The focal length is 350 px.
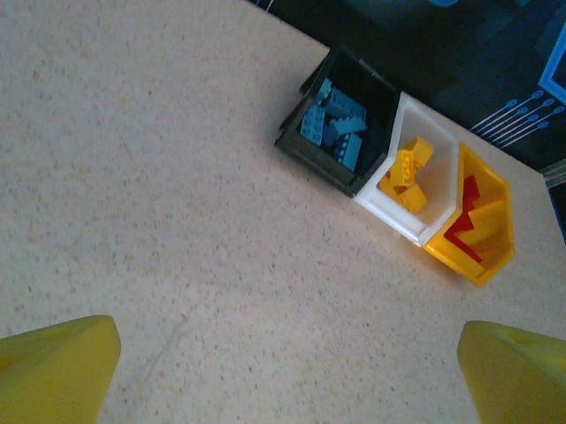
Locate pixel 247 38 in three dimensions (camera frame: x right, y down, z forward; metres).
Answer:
(-0.051, -0.249, 0.492)

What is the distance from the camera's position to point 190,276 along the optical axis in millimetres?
324

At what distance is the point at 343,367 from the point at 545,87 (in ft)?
2.123

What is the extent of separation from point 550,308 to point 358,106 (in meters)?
0.512

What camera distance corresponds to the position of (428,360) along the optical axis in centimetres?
42.8

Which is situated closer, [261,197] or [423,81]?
[261,197]

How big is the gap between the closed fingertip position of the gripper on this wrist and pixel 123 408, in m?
0.238

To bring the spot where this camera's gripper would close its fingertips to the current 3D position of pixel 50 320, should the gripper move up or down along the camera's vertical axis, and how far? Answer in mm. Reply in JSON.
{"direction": "down", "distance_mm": 49}

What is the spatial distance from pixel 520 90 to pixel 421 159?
33.9 centimetres

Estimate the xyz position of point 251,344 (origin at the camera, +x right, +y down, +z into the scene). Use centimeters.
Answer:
(-3.0, 12.7, 32.8)

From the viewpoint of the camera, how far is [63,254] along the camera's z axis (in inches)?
11.00

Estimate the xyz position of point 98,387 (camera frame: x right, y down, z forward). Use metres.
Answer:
(-0.046, 0.044, 0.085)

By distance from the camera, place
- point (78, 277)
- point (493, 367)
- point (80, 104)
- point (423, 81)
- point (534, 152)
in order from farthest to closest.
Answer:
point (534, 152) > point (423, 81) > point (80, 104) > point (78, 277) > point (493, 367)

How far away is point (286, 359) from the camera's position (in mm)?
338

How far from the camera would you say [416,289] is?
0.467 meters

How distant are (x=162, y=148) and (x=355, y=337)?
0.297 metres

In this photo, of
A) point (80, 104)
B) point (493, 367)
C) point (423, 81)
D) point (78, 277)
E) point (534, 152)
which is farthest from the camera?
point (534, 152)

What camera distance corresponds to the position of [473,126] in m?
0.741

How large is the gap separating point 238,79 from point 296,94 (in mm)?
91

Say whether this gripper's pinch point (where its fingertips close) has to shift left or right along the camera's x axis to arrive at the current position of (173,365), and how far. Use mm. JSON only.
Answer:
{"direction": "left", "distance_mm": 93}

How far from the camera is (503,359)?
0.247 ft

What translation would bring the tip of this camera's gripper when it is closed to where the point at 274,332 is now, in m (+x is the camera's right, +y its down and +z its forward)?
(-0.010, 0.087, 0.250)

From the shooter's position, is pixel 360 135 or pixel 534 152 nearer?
pixel 360 135

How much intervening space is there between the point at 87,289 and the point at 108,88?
208 millimetres

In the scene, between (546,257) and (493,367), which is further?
(546,257)

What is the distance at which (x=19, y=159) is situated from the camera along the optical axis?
290 mm

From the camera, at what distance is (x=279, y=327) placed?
0.348 metres
